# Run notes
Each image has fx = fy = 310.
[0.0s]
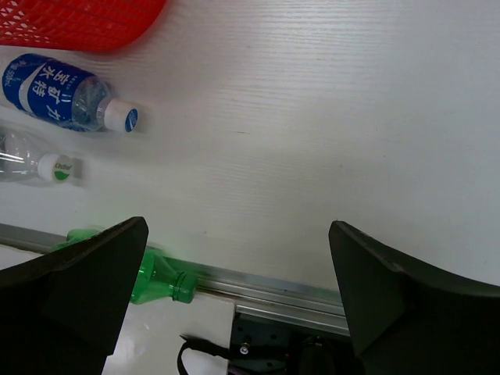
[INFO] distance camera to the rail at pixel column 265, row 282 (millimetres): 348
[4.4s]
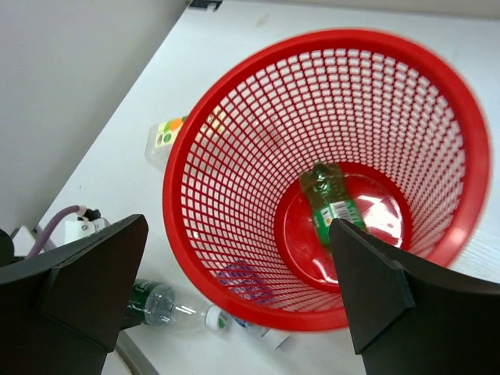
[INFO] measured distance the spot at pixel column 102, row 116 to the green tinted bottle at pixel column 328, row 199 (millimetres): 657
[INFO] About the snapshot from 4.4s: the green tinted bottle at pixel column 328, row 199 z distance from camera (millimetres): 396
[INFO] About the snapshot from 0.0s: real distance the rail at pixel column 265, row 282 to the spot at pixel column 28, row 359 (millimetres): 291
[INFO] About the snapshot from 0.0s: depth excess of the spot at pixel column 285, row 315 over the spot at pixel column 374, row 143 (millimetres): 64
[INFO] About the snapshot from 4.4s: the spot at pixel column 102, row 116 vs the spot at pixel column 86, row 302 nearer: spot at pixel column 86, row 302
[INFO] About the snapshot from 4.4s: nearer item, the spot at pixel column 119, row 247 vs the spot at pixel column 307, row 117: spot at pixel column 119, row 247
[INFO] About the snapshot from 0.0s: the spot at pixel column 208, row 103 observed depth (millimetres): 312
